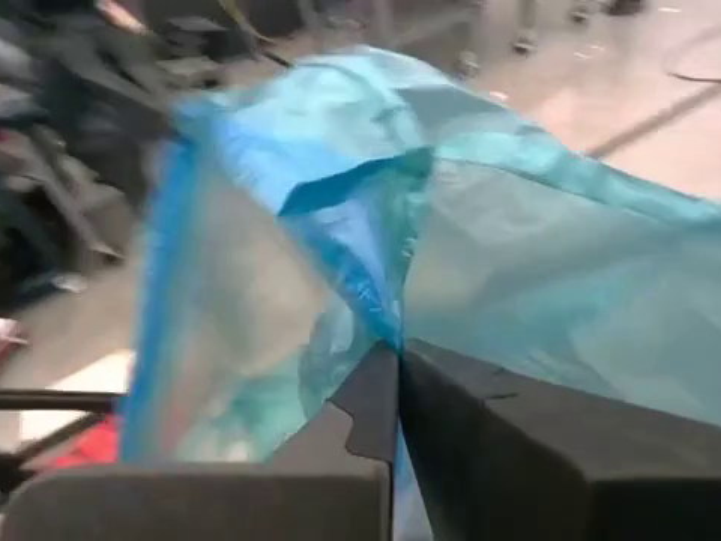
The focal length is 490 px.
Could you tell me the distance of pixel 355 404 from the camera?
0.074m

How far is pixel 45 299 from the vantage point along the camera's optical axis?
231.7 centimetres

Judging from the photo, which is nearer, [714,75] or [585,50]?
[714,75]

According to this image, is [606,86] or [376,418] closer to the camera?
[376,418]

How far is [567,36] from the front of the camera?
3288mm

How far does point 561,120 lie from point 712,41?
3.741 feet

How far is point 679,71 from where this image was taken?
2.660 m

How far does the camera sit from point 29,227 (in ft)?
7.302

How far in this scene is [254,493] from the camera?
0.036 meters

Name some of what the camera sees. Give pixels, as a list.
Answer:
- teal bag [382,325]

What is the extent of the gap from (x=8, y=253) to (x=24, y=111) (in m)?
2.620

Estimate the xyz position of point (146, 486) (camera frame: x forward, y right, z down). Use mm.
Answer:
(36, -16, 16)

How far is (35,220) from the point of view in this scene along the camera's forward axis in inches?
88.93

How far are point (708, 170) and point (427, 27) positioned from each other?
1742 millimetres

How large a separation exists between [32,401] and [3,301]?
82.84 inches

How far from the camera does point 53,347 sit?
2.040 metres

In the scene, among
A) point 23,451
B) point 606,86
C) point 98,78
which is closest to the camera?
point 98,78

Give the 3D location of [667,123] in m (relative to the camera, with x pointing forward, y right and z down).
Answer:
(2.361, 1.473, -0.704)
